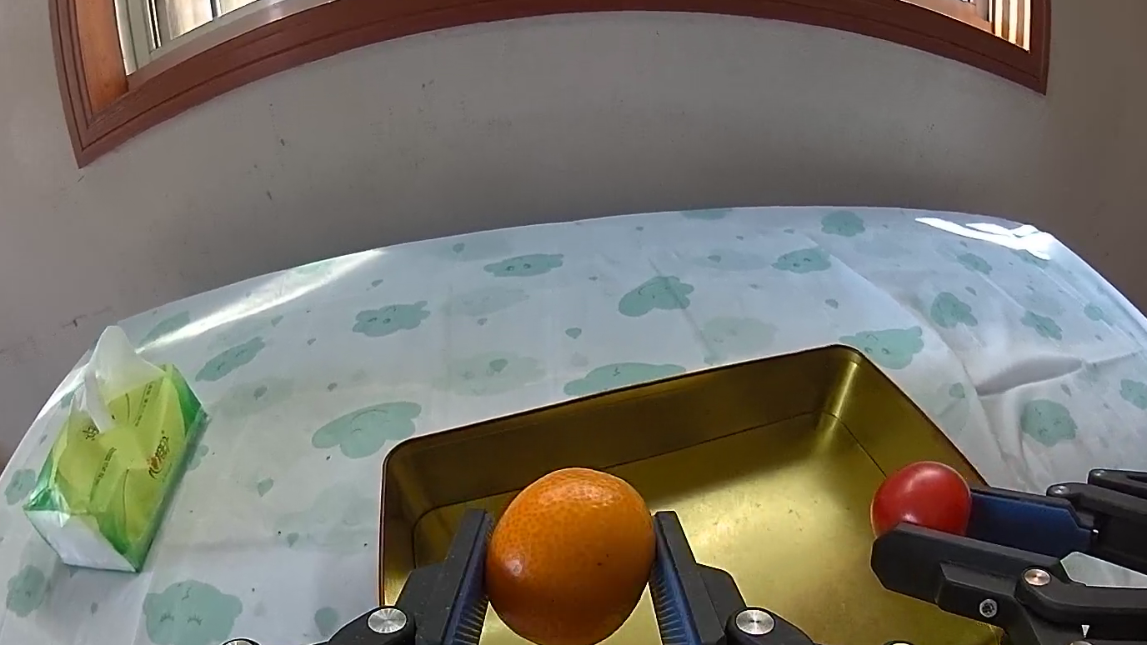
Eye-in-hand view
[request] Would the red cherry tomato at x=924, y=493 have to move rightward in the image to sit directly above or below the smooth round orange fruit at x=573, y=542?
[reply] no
[request] Would a hand coming straight in from the left edge of the frame pass the red cherry tomato at x=924, y=493's horizontal position before reaching the smooth round orange fruit at x=573, y=542's?
[reply] no
